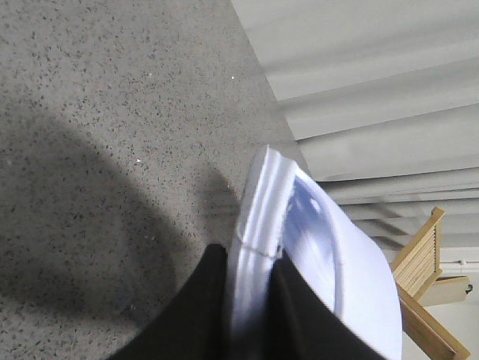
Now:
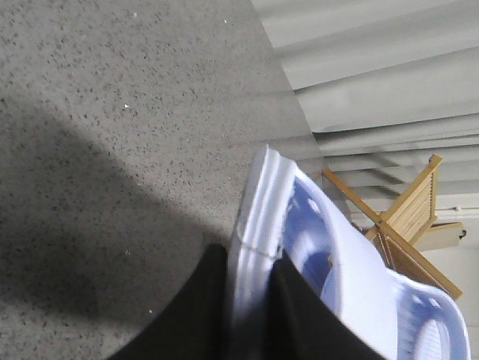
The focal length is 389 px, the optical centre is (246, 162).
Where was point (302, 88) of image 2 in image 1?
[305, 138]
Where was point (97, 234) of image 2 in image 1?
[101, 287]
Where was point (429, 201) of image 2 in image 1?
[433, 253]
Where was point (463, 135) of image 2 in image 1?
[465, 188]
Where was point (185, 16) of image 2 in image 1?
[195, 73]
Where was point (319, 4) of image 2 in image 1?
[321, 62]
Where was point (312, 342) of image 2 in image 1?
on the gripper
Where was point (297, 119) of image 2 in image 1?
hidden
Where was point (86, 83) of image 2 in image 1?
[101, 138]
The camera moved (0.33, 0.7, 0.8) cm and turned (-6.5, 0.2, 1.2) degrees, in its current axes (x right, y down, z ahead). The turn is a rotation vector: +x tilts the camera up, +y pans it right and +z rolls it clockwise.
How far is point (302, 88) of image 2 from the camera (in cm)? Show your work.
Same point in image 1: (305, 138)
Lens distortion: small
Without the rotation = (305, 138) rotated by (6.5, -0.2, -1.2) degrees = (303, 92)
Disparity in y = 92 - 88 = 4 px, too small to triangulate
Estimated depth ~ 80.9 cm
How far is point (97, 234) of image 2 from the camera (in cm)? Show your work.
Same point in image 1: (101, 287)
Lens distortion: small
Without the rotation = (101, 287) rotated by (6.5, -0.2, -1.2) degrees = (106, 243)
Disparity in x = 106 - 97 = 9 px, too small to triangulate
Estimated depth ~ 26.3 cm
